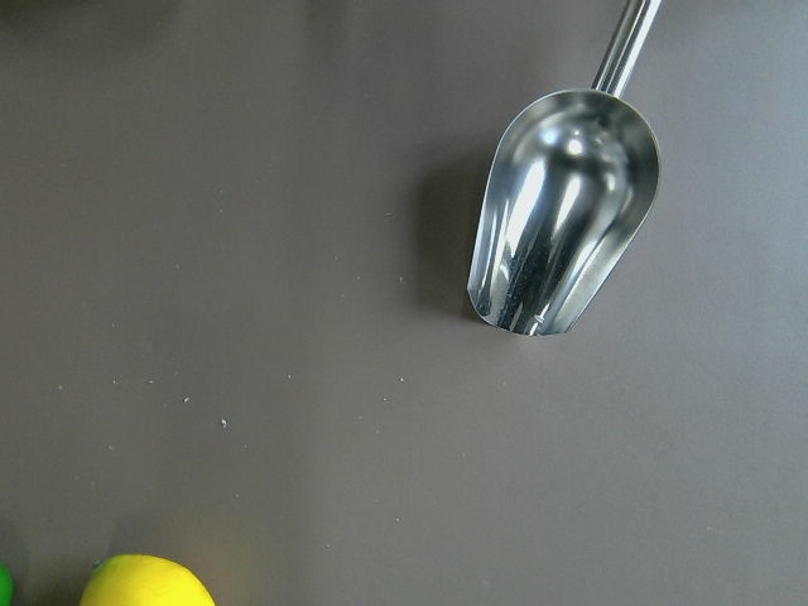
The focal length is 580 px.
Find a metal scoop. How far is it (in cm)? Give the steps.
Location: (571, 190)
Endpoints: (502, 138), (655, 189)
Size in the image = sqrt((655 - 502)**2 + (189 - 138)**2) = 161 px
True size ~ 9.4 cm
Depth = focal length * true size / size in the image = 580 * 9.4 / 161 = 33.9 cm
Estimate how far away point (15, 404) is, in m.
0.356
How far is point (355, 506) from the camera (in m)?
0.363
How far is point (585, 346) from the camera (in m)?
0.375
